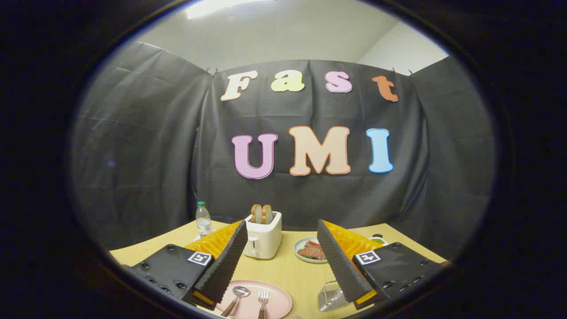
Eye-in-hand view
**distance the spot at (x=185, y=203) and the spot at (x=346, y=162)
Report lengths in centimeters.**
107.7

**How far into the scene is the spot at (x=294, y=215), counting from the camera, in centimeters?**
78.3

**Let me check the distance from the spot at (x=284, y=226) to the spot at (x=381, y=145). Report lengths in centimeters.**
80.1

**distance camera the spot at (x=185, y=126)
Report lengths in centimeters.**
82.3

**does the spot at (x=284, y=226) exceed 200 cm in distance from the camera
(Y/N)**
N

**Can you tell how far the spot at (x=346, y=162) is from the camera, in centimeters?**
76.7

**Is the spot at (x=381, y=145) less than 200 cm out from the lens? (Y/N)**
Y

